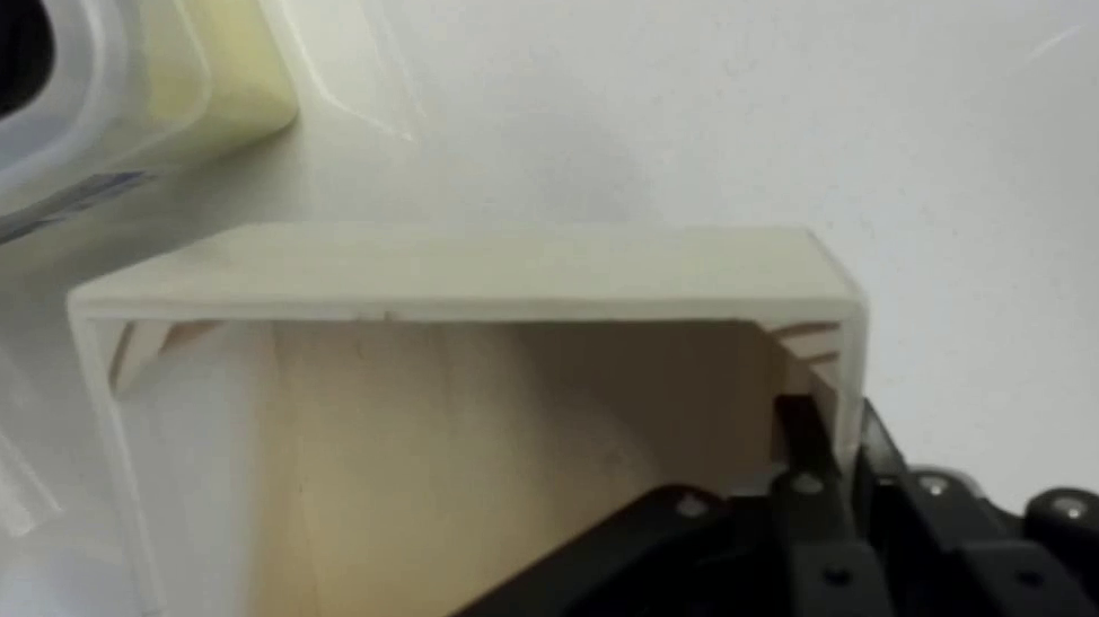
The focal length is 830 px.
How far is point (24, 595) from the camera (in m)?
0.247
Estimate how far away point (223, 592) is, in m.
0.181
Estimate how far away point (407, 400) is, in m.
0.212
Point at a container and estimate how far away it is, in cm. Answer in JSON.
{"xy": [395, 397], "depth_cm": 21.2}
